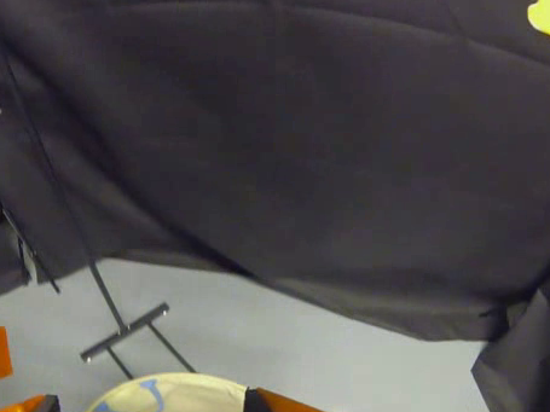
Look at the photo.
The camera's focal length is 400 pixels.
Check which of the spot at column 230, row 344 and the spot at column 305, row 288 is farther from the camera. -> the spot at column 305, row 288
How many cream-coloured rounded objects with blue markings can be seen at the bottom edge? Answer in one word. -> One
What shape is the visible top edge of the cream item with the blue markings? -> curved, like an arc
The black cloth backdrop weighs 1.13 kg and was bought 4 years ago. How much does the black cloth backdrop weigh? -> 1.13 kg
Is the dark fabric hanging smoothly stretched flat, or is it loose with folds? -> loose with folds
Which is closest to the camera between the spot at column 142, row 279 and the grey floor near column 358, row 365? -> the grey floor near column 358, row 365
